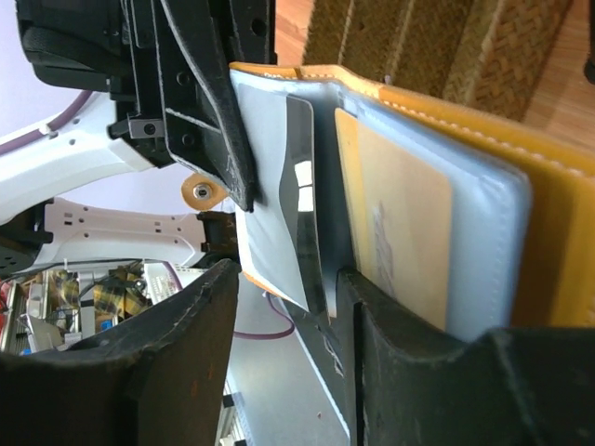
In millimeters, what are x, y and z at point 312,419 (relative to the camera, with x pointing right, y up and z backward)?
(22, -285, -577)

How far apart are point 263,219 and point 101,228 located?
38.3 centimetres

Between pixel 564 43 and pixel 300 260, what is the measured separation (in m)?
0.249

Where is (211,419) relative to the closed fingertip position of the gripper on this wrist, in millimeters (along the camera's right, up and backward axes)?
(-21, -41, 32)

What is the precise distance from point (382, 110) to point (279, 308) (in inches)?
23.48

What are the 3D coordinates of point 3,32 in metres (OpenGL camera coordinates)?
(-0.453, 0.293, -0.611)

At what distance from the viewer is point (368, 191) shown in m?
0.107

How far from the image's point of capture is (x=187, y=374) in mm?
94

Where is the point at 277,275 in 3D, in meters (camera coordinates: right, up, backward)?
(-0.008, -0.021, -0.163)

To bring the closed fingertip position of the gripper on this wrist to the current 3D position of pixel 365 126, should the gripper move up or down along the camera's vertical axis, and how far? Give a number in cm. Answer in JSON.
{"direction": "up", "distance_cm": 4.2}

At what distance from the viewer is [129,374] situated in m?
0.065

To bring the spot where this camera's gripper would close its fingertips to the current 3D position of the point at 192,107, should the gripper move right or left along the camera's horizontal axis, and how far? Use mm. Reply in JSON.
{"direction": "left", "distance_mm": 47}

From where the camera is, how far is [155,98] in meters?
0.209

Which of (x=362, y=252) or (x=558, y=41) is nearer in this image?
(x=362, y=252)

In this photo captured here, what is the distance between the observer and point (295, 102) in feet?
0.393

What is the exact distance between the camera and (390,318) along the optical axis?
0.294 ft

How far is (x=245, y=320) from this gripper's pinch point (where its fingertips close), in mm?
686

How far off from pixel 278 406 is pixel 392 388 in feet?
2.252

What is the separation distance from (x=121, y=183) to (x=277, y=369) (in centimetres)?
48.8

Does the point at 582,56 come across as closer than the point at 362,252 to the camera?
No

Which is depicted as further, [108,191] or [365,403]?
[108,191]

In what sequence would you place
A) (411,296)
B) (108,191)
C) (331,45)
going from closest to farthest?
(411,296) < (331,45) < (108,191)

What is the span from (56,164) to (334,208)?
0.968 feet

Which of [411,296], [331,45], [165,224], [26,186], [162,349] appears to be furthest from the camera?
[165,224]

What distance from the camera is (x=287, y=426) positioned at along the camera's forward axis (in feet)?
2.140

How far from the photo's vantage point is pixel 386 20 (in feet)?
1.271

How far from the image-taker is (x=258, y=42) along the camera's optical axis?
173 millimetres
